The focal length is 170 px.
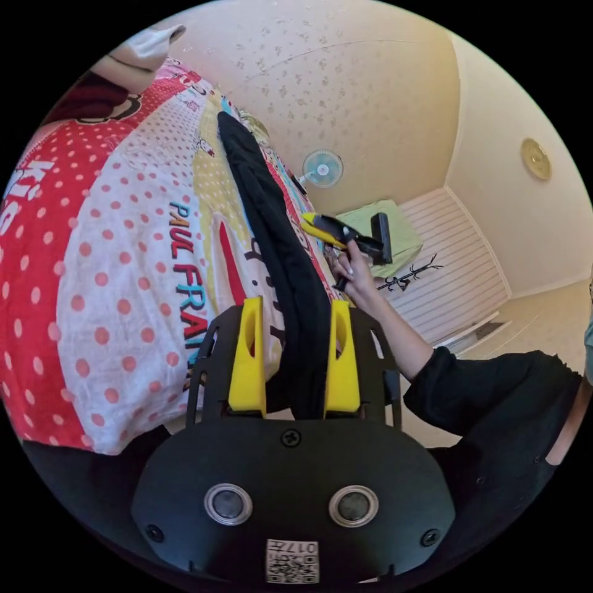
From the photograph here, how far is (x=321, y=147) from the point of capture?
1.472m

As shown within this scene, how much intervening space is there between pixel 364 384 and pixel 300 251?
299 millimetres

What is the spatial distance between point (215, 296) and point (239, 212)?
0.229 m

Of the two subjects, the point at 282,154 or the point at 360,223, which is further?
the point at 360,223

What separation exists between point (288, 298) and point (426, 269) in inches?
114.76

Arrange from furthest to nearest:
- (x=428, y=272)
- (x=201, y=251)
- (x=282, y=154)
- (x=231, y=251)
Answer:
1. (x=428, y=272)
2. (x=282, y=154)
3. (x=231, y=251)
4. (x=201, y=251)

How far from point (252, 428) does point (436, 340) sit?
3.138 metres

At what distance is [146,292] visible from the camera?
0.333ft

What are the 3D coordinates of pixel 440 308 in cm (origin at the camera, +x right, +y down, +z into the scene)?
(221.6, 9.6, 223.3)

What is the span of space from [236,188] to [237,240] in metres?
0.200

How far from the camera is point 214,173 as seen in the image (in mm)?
272

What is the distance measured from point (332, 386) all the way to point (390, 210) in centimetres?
316.8

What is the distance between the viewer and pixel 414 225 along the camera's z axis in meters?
2.412

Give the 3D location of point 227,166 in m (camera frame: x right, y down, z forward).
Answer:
(-0.191, -0.352, 0.346)

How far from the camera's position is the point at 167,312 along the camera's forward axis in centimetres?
11.3

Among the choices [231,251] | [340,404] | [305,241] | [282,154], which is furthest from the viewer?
[282,154]

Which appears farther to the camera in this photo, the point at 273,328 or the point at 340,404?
the point at 273,328

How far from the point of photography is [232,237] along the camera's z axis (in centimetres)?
25.3

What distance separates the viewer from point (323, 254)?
41.95 inches

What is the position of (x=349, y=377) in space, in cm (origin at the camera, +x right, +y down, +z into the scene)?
(2.1, 3.3, 7.1)

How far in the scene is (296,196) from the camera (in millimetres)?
1188

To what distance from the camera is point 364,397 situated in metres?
0.063

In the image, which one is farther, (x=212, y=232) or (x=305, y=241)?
(x=305, y=241)
